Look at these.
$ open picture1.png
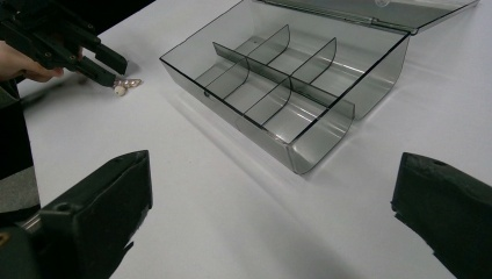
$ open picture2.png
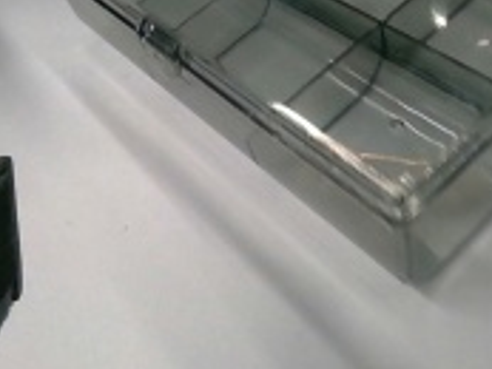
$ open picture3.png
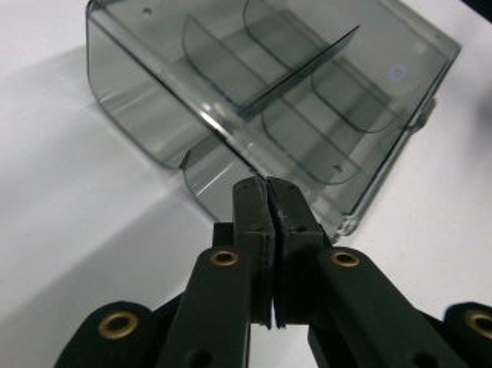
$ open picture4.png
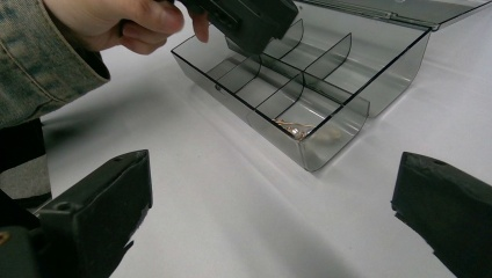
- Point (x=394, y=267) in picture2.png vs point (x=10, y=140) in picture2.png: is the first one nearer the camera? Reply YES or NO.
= YES
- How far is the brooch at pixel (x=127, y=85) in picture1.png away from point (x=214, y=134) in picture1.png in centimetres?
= 16.9
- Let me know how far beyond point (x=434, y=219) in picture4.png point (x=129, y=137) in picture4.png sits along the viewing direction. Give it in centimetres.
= 19.5
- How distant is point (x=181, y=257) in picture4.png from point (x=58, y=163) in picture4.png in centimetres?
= 20.0
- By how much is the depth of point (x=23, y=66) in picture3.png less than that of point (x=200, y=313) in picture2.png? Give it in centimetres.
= 4.0
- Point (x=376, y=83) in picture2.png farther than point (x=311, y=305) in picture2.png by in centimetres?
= 3.5
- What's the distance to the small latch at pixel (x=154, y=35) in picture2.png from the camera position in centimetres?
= 19.2
